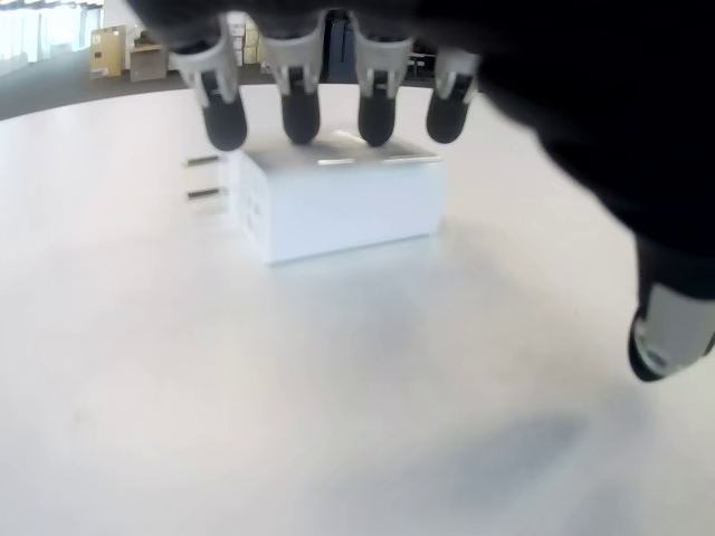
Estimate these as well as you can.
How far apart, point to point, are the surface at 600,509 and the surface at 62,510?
10.4 centimeters

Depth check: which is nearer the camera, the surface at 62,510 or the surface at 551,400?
the surface at 62,510

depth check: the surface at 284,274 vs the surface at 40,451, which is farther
the surface at 284,274

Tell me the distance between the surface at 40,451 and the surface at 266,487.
5.0 centimeters

